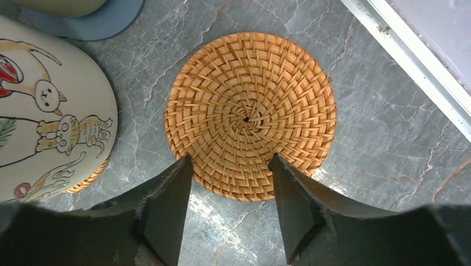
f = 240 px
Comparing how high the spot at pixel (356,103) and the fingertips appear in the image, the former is higher.
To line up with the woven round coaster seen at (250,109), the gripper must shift right.
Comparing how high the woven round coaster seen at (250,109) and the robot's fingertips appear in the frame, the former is higher.
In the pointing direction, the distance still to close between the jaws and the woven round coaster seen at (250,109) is 2.5 centimeters.
